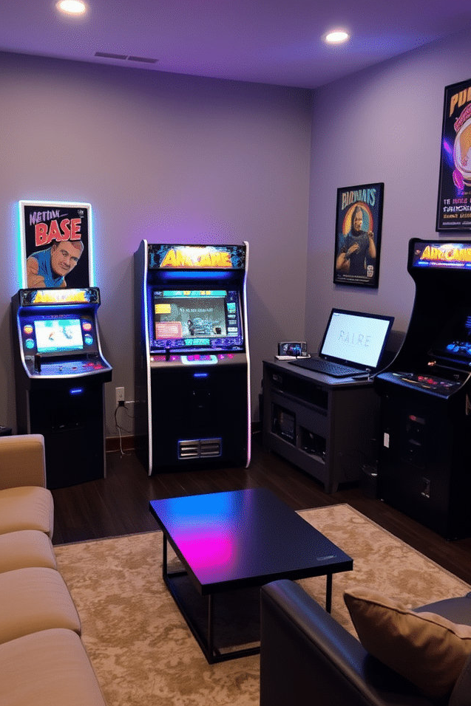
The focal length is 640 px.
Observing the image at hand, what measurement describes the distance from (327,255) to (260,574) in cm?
342

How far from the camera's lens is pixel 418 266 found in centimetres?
373

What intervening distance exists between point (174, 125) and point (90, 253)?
122 centimetres

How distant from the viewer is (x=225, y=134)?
16.9 feet

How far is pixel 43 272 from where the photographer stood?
15.0ft

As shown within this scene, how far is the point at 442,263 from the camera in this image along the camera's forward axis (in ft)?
11.7

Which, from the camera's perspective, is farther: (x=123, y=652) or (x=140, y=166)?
(x=140, y=166)

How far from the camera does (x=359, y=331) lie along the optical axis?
183 inches

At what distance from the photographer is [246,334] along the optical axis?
4.68 metres

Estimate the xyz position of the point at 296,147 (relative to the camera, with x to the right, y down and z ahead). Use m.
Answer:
(0.51, -1.73, 5.42)

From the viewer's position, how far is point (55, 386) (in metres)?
4.11

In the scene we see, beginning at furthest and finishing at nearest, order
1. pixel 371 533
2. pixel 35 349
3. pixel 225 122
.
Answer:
1. pixel 225 122
2. pixel 35 349
3. pixel 371 533

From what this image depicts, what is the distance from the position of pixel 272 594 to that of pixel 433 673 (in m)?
0.50

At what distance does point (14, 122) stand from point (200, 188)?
4.73 feet

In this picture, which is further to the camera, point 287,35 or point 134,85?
point 134,85

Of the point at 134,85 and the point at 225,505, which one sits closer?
the point at 225,505

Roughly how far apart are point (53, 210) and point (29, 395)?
137 cm

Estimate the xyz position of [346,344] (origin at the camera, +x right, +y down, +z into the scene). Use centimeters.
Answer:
(81, -6, 475)

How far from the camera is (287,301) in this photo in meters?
5.60

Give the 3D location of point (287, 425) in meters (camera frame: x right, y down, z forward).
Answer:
(0.38, 0.54, 4.78)

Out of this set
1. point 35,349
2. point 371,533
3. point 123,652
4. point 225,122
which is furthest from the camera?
point 225,122

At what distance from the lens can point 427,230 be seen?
4229 millimetres

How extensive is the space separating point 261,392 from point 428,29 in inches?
113
